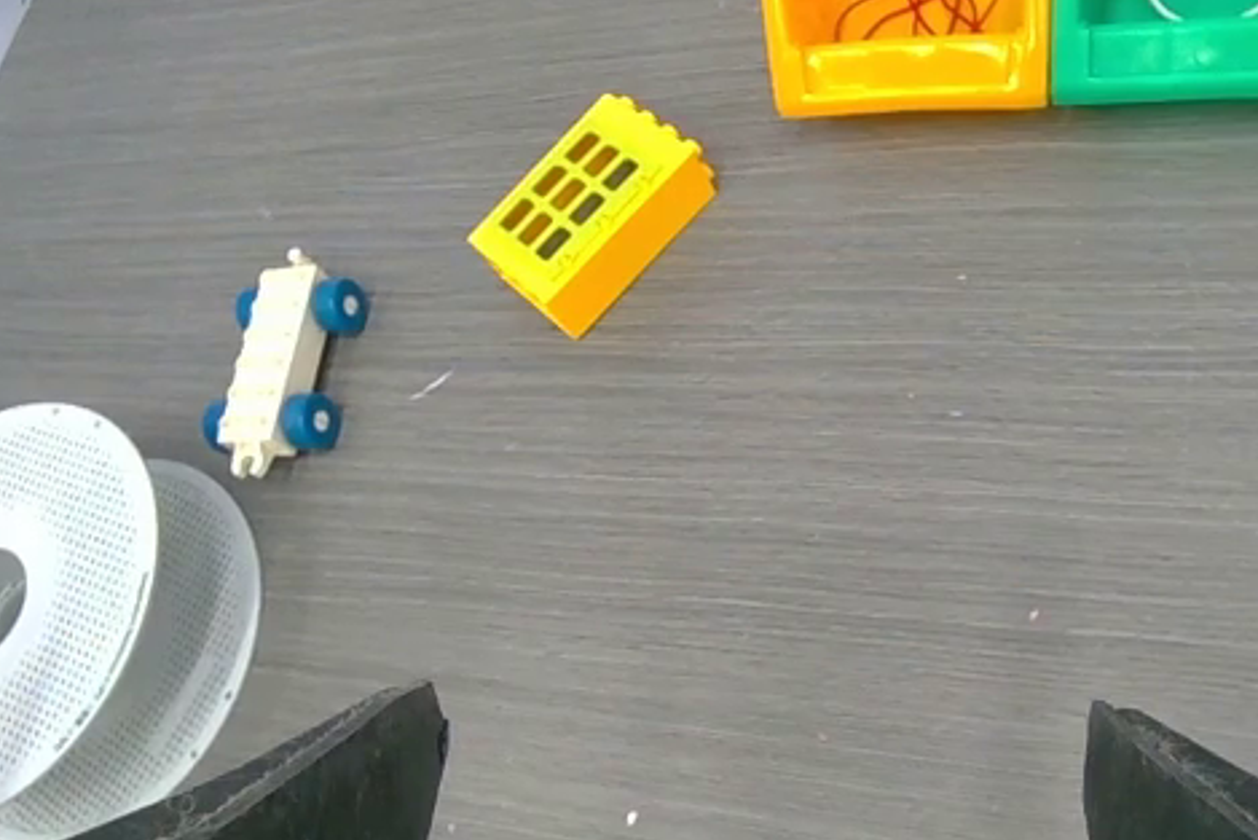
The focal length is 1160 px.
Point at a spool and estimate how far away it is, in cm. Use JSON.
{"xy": [33, 634], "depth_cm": 49.2}
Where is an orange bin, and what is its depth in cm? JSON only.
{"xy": [902, 9], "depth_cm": 54.0}
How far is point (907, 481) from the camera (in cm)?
46.5
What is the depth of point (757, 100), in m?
0.55
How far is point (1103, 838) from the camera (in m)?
0.14
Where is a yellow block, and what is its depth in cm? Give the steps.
Position in the image: (618, 186)
Endpoints: (520, 291), (673, 129)
Size in pixels = sqrt((673 - 520)**2 + (291 - 129)**2) = 223 px
Actual size ~ 10.0 cm
Depth = focal length * actual size / size in pixels = 1160 * 10.0 / 223 = 52.0 cm
